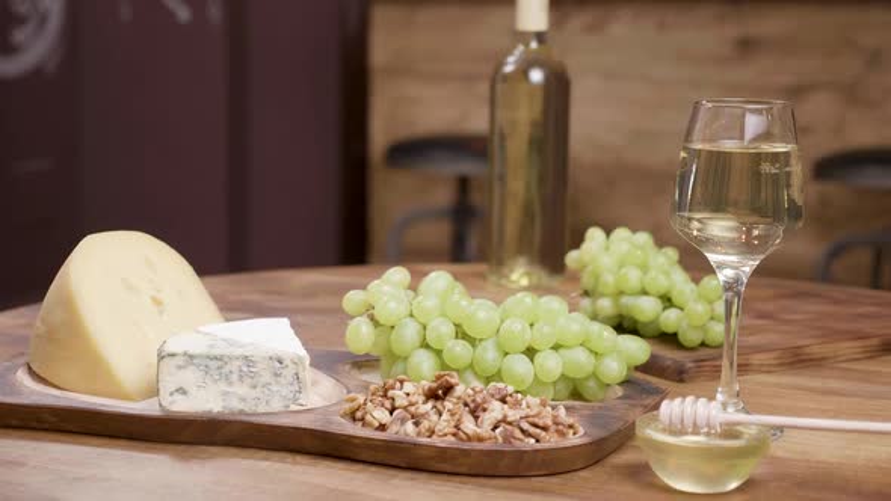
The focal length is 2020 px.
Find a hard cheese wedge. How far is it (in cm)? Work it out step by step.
Pixel: (117, 314)
Edge pixels: (47, 379), (180, 255)
Span in pixels = √((180 − 47)² + (379 − 255)²) = 182 px
Real span ≈ 11.6 cm
Distance = focal length × real span / span in pixels = 2020 × 11.6 / 182 = 128.7 cm
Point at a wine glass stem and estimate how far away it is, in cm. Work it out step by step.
Pixel: (731, 334)
Edge pixels: (728, 411), (733, 267)
Span in pixels = √((733 − 728)² + (411 − 267)²) = 144 px
Real span ≈ 9.0 cm
Distance = focal length × real span / span in pixels = 2020 × 9.0 / 144 = 126.2 cm
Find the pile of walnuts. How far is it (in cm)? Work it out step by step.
Pixel: (458, 412)
Edge pixels: (346, 400), (582, 430)
Span in pixels = √((582 − 346)² + (430 − 400)²) = 238 px
Real span ≈ 14.1 cm
Distance = focal length × real span / span in pixels = 2020 × 14.1 / 238 = 119.7 cm
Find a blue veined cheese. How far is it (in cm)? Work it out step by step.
Pixel: (234, 368)
Edge pixels: (157, 373), (308, 362)
Span in pixels = √((308 − 157)² + (373 − 362)²) = 151 px
Real span ≈ 9.3 cm
Distance = focal length × real span / span in pixels = 2020 × 9.3 / 151 = 124.4 cm
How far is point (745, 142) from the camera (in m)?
1.24
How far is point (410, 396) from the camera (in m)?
1.22
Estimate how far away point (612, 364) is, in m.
1.28
